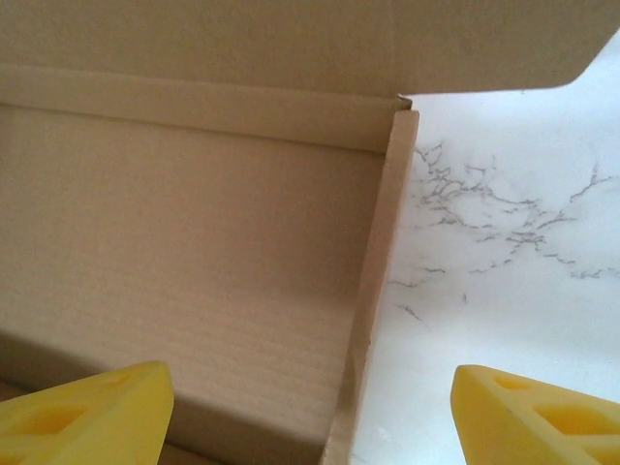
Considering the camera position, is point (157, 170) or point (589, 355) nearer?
point (589, 355)

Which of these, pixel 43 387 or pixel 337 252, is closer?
pixel 337 252

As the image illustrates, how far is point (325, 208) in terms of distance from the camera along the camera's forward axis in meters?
0.186

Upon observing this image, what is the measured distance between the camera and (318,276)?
18.1cm

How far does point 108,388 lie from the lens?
0.248 feet

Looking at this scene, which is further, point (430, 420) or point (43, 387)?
point (43, 387)

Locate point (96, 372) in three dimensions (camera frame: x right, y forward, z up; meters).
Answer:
(-0.113, 0.200, -0.072)

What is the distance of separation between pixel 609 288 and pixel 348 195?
0.116 m

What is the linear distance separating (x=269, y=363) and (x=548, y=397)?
0.424ft

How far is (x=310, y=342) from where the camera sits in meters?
0.177

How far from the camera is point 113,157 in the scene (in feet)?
0.722

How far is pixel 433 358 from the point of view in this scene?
0.164 m

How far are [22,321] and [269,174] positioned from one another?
165mm

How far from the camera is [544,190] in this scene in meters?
0.166

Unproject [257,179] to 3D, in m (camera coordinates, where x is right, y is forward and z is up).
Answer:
(-0.027, 0.197, 0.029)

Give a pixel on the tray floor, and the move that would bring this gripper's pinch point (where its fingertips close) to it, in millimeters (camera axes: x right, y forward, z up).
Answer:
[195, 243], offset (-60, 106, 32)

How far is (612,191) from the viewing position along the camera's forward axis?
16.0 cm

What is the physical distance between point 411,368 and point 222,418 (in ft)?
0.301
